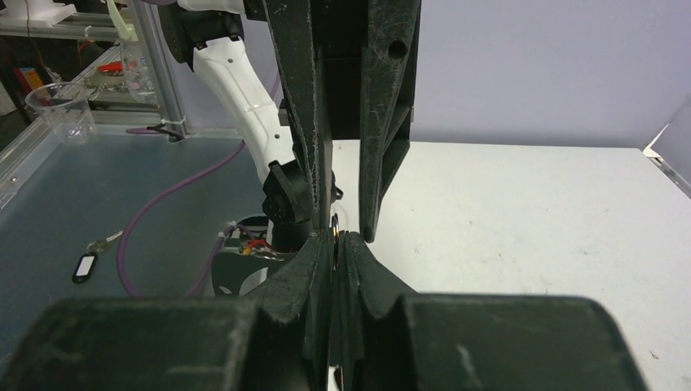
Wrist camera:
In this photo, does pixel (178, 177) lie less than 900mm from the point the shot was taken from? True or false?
true
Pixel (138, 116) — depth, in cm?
74cm or so.
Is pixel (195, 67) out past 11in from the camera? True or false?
true
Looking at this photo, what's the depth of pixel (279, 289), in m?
Close to 0.08m.
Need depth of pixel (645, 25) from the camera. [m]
0.61m.
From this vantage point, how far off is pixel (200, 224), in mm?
551mm from the camera.
